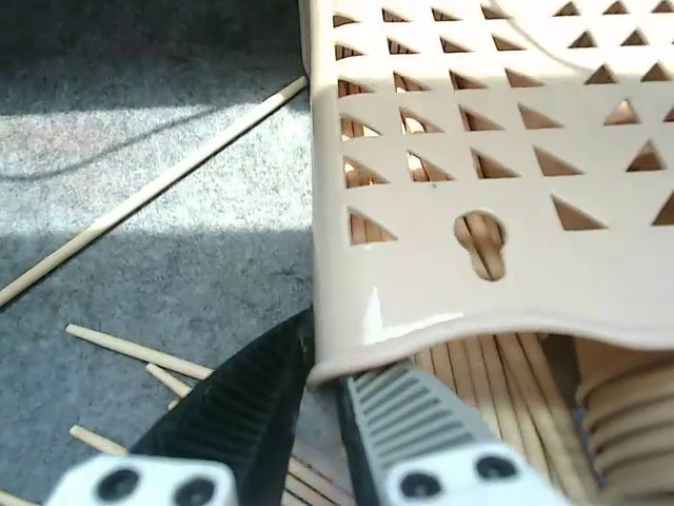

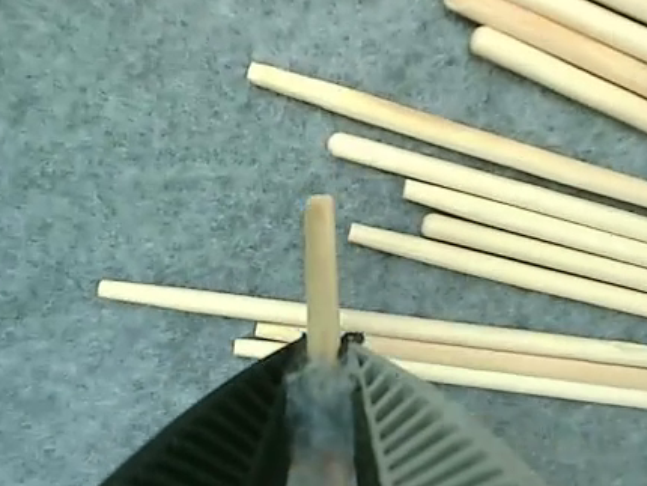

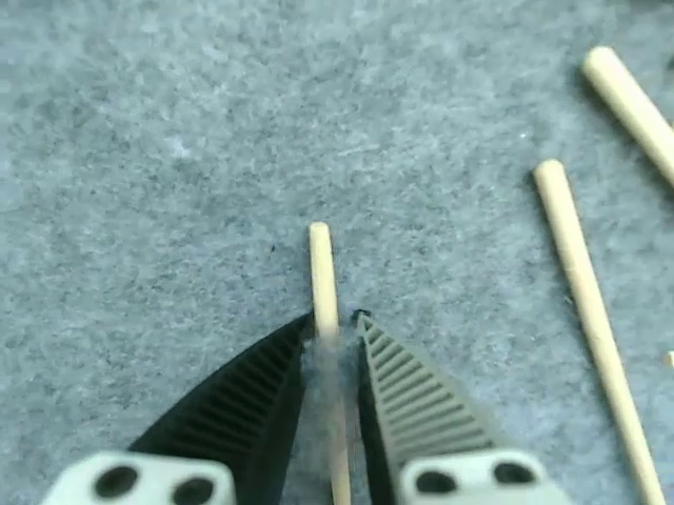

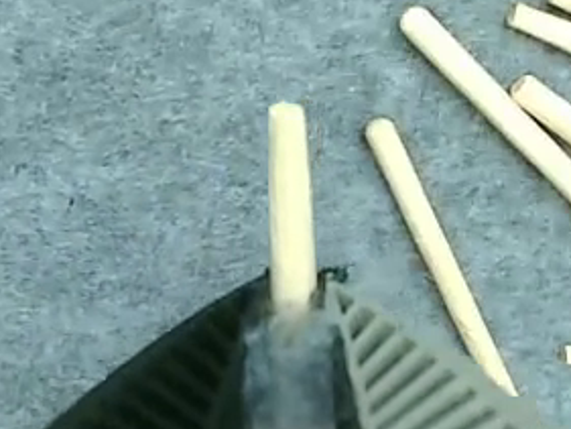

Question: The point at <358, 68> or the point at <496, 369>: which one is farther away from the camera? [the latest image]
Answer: the point at <496, 369>

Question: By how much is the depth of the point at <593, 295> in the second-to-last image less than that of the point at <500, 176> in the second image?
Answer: 3.4 cm

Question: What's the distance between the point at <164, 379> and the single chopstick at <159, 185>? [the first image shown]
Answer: 9.1 cm

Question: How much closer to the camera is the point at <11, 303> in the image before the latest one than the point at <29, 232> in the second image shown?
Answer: 5.1 cm

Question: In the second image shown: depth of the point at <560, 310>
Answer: 16.4 cm

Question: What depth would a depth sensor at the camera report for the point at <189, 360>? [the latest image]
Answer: 11.6 cm

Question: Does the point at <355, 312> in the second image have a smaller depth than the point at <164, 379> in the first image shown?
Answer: yes

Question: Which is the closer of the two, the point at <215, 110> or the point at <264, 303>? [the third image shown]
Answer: the point at <215, 110>

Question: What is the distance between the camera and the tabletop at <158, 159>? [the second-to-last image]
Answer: 10.0 cm

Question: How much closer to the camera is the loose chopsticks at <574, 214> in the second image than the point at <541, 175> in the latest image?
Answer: 2.7 cm

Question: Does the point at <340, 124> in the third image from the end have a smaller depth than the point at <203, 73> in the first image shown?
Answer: yes

